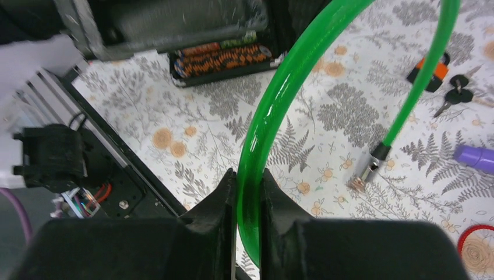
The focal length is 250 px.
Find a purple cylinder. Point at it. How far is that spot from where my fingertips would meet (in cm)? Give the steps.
Where the fingertips would meet: pixel (248, 174), depth: about 14.9 cm
Purple cylinder: pixel (476, 157), depth: about 33.8 cm
Forward = object depth - fingertip depth = 33.8 - 14.9 = 18.9 cm
Right of the fingertips: about 30.9 cm
Down from the fingertips: about 0.1 cm
Distance = sqrt(forward^2 + right^2 + down^2) = sqrt(18.9^2 + 30.9^2 + 0.1^2) = 36.2 cm
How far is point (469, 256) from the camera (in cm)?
33.3
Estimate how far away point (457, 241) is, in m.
0.340
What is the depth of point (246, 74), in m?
0.455
